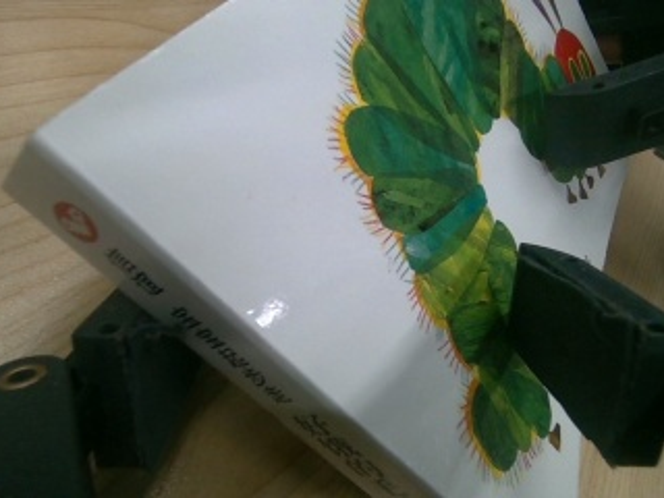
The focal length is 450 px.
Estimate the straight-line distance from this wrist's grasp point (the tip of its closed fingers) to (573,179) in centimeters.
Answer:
7.6

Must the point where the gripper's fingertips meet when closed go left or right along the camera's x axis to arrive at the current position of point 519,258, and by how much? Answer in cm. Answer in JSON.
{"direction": "right", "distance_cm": 3.2}

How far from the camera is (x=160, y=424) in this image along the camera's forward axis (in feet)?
0.22

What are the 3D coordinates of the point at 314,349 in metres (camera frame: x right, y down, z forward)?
(-0.003, 0.014, 0.063)

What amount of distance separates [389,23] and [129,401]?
0.263 ft

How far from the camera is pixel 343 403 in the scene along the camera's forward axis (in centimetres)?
6.4

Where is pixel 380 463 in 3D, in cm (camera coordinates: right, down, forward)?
(0.7, 3.3, 6.9)

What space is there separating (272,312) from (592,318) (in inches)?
1.97

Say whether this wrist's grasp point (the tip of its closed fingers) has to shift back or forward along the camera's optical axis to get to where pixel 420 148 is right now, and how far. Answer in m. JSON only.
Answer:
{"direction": "back", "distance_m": 0.028}

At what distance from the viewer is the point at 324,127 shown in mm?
73

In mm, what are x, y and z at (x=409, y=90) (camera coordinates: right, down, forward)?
(15, -30, 87)

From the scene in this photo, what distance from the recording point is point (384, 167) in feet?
0.26

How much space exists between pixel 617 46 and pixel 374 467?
18.7 centimetres

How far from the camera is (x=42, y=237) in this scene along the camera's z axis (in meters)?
0.10

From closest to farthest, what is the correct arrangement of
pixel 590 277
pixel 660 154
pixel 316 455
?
pixel 590 277, pixel 316 455, pixel 660 154

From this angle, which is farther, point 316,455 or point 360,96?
point 316,455

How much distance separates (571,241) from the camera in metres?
0.13

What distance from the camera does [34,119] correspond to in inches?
4.47

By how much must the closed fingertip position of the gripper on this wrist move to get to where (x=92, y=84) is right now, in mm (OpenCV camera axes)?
(-75, -56, 15)

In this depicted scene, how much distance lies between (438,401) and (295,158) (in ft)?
0.15

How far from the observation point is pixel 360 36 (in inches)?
3.23

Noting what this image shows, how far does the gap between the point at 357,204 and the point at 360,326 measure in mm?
20

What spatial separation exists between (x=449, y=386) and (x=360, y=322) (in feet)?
0.07

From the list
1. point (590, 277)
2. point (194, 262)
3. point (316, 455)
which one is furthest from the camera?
point (316, 455)

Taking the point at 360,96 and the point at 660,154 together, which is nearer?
the point at 360,96

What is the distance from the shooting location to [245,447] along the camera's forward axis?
0.10 m

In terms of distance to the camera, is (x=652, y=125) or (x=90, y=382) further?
(x=652, y=125)
